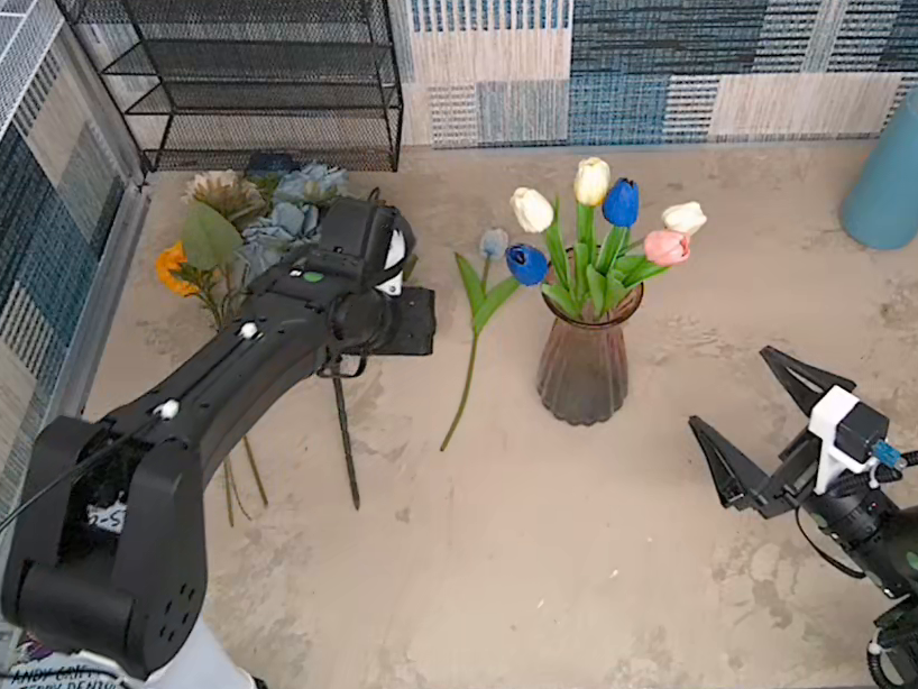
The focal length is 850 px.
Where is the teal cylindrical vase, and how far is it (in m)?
(900, 191), 1.067 m
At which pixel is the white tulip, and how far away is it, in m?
(685, 217), 0.839 m
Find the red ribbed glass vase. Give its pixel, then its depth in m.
(581, 379), 0.926 m
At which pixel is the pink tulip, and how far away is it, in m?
(662, 248), 0.742 m
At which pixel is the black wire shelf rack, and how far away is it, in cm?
(209, 36), 112.0 cm
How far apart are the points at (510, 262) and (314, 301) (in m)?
0.185
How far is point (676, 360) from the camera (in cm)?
102.1
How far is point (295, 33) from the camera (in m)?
1.126
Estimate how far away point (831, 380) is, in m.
0.718
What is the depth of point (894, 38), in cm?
116.0
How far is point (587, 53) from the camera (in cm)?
116.4
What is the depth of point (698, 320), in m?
1.054
